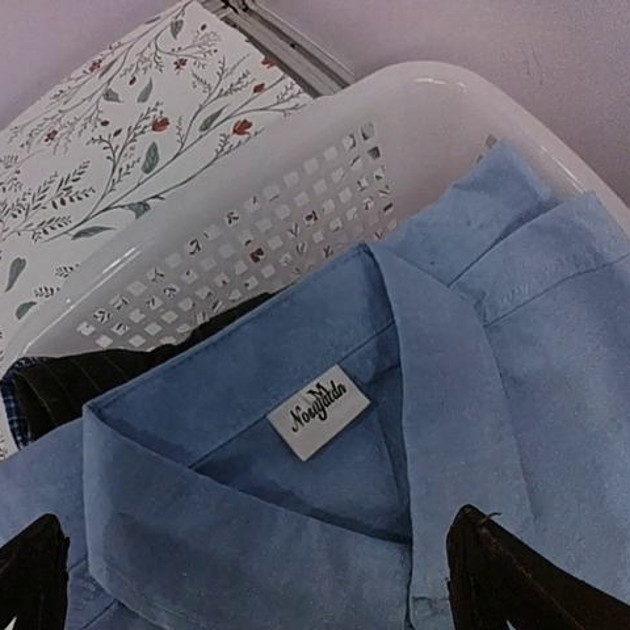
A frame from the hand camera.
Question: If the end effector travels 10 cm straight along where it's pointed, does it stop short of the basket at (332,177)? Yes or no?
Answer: Yes.

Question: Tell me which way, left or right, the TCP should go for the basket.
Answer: Right.

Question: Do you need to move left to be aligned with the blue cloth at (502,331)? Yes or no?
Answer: No.

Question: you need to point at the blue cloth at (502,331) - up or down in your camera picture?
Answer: Up.

